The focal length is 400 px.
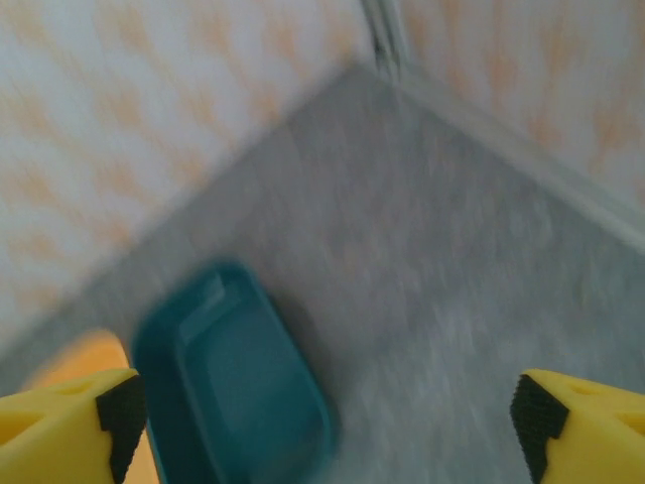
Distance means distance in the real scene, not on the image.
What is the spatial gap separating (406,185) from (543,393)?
39.7cm

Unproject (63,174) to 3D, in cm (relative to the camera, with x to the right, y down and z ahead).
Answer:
(-32.1, -7.8, 47.8)

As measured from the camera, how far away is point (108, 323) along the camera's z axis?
538 millimetres

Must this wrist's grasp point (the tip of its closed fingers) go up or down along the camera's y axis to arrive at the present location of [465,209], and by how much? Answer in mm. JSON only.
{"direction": "up", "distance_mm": 67}

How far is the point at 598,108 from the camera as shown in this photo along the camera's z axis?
1.191ft

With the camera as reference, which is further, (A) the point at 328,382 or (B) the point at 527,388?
(A) the point at 328,382

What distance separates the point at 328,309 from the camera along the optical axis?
17.00 inches

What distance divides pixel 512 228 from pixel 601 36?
176 millimetres

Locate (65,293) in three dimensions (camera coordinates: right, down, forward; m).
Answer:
(-0.395, 0.083, 0.589)

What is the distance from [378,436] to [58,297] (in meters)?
0.513

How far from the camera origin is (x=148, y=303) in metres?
0.528

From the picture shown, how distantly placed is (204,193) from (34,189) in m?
0.203

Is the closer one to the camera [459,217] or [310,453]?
[310,453]

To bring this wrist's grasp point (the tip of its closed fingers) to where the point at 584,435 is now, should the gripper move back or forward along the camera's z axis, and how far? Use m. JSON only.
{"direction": "back", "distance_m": 0.024}

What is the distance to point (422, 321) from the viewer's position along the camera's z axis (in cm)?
39.1

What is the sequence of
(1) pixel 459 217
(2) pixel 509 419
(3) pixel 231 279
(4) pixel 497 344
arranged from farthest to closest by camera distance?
(3) pixel 231 279 > (1) pixel 459 217 > (4) pixel 497 344 > (2) pixel 509 419

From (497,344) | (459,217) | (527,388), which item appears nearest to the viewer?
(527,388)

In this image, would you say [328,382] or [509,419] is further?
[328,382]

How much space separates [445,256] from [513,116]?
21.2cm

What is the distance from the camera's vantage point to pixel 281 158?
21.72 inches

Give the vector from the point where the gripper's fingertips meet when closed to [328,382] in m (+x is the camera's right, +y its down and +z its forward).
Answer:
(0.001, 0.110, 0.304)

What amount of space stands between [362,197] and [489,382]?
0.243 metres

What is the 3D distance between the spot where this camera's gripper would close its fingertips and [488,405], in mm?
304

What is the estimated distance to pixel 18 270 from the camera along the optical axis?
526 millimetres

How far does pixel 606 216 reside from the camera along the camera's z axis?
376mm

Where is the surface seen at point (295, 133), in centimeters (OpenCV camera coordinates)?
(-4.4, -15.0, 56.3)

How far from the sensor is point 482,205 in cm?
42.0
